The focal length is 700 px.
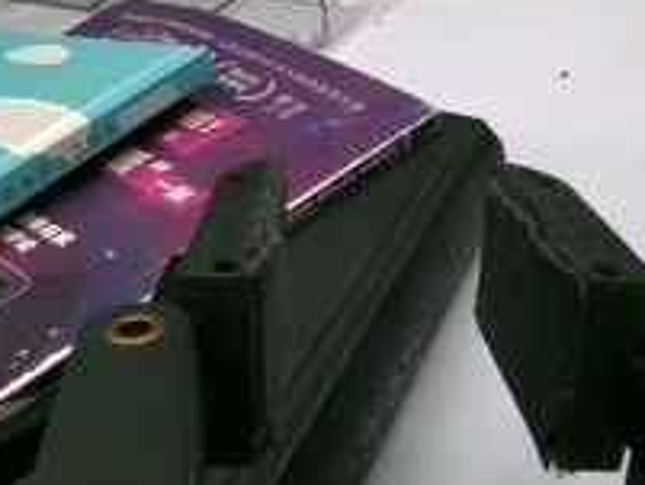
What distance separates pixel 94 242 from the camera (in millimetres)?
176

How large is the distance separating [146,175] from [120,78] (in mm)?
33

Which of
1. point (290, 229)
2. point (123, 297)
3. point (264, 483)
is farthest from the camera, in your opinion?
point (290, 229)

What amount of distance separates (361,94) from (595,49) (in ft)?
0.513

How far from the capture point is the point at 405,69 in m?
0.319

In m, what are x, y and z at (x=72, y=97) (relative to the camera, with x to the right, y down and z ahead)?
(-0.074, -0.043, 0.204)

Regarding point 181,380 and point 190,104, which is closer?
point 181,380

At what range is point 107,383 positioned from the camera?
6.1cm

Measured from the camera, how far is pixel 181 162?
19.9 centimetres

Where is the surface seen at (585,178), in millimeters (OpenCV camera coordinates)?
(94, -23, 247)

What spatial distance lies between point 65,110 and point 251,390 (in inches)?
5.82

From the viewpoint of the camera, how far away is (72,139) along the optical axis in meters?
0.185

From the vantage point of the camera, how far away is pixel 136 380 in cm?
6.2

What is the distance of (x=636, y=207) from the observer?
0.234 meters

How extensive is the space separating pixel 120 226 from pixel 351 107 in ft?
0.253

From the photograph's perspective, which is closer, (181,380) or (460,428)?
(181,380)

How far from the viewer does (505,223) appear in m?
0.094

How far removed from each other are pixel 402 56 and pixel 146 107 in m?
0.164

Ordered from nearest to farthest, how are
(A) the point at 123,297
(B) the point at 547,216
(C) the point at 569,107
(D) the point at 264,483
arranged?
(B) the point at 547,216 → (D) the point at 264,483 → (A) the point at 123,297 → (C) the point at 569,107

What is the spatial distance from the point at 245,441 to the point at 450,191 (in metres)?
0.128

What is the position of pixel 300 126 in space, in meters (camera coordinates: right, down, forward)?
(-0.007, -0.034, 0.206)

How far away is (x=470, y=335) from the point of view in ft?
0.661
